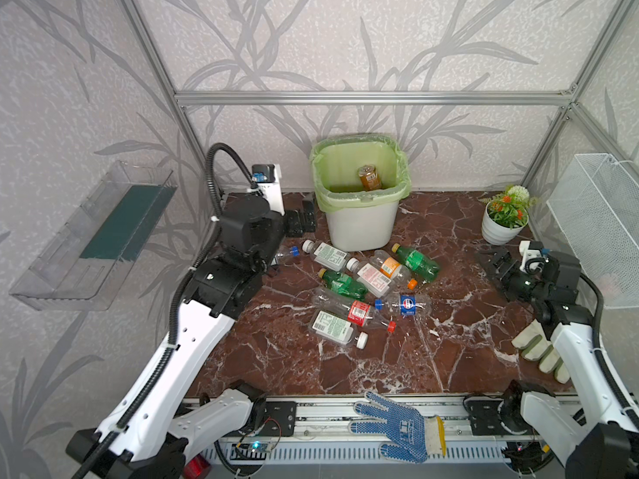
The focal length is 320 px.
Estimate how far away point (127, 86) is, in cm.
80.5
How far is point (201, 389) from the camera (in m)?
0.798
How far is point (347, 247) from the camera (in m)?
1.037
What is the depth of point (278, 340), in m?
0.876
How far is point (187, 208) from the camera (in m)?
1.085
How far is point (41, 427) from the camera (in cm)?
57.9
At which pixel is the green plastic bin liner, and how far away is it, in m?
(336, 164), 1.024 m
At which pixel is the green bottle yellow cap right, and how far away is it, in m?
(424, 268), 0.962 m
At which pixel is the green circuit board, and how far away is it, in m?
(251, 449), 0.715 m
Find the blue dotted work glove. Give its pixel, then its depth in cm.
(412, 435), 72.5 cm
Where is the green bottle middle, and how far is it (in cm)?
(342, 284), 93.9 cm
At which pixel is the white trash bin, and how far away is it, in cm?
(360, 228), 101.1 cm
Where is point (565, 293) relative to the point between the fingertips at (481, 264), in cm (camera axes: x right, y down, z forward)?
8.5, 2.8, -20.0
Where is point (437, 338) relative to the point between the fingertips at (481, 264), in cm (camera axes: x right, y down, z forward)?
-9.7, 21.2, 6.1
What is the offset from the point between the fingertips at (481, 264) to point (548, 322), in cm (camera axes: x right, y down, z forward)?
3.4, 7.5, -23.0
